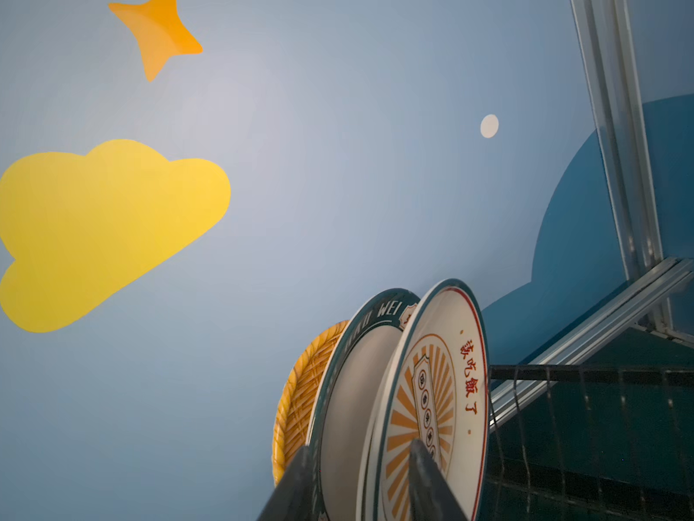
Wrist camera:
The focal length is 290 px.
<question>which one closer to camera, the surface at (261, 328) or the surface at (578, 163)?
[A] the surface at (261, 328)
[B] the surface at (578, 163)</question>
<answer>[A]</answer>
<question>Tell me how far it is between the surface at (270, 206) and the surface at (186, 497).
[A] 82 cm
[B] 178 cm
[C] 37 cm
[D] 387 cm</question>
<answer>[C]</answer>
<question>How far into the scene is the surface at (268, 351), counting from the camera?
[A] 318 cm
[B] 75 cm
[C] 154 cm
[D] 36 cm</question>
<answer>[D]</answer>
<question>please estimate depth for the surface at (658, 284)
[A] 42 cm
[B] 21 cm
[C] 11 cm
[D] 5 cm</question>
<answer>[A]</answer>
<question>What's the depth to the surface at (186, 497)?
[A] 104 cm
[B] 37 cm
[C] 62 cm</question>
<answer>[B]</answer>
